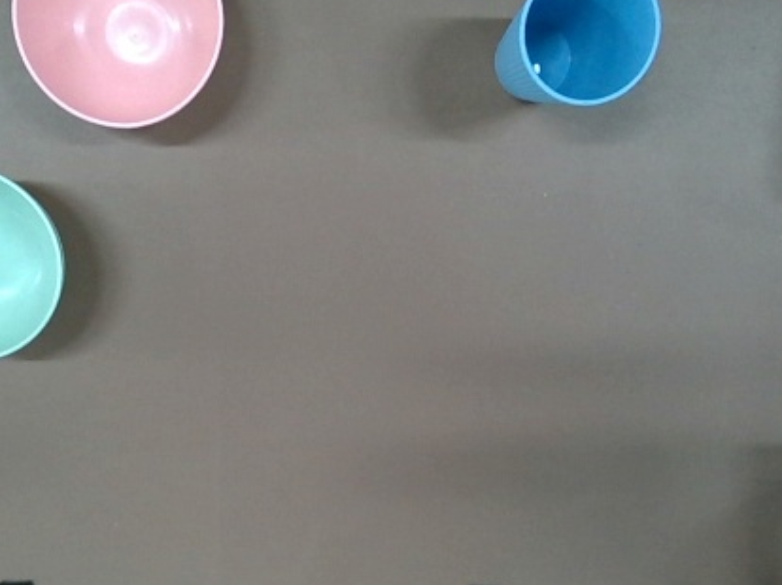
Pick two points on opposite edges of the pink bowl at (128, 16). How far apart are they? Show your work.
Real size ≈ 13.5 cm
Opposite edges: (12, 16), (221, 16)
Apparent size = 221 - 12 = 209 px
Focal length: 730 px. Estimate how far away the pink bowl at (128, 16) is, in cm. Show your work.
Distance = focal length × real size / apparent size = 730 × 13.5 / 209 = 47.2 cm
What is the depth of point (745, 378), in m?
0.577
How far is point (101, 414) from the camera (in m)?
0.576
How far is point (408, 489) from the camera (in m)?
0.593
